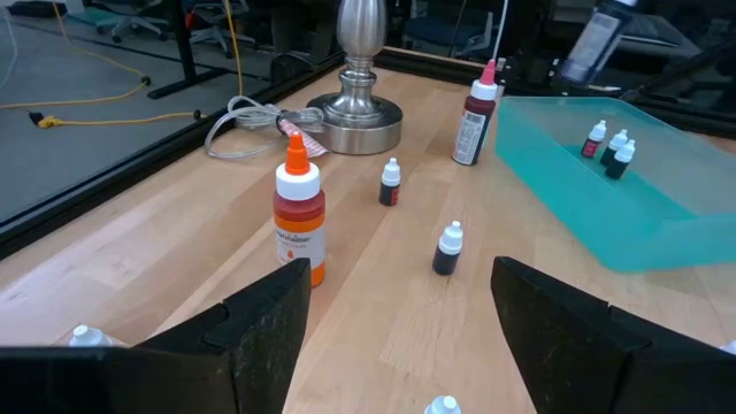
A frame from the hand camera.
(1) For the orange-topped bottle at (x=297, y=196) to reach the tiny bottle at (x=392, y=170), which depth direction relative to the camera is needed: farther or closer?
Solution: farther
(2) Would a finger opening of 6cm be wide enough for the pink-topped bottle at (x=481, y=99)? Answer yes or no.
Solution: yes
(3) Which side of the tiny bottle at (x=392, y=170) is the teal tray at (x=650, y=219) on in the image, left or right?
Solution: right
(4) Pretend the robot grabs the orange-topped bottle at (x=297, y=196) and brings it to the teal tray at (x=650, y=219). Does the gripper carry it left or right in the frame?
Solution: right
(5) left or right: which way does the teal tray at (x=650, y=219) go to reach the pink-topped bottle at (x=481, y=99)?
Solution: left
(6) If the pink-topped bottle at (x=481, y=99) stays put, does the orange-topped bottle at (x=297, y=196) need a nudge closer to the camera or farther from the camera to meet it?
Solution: farther
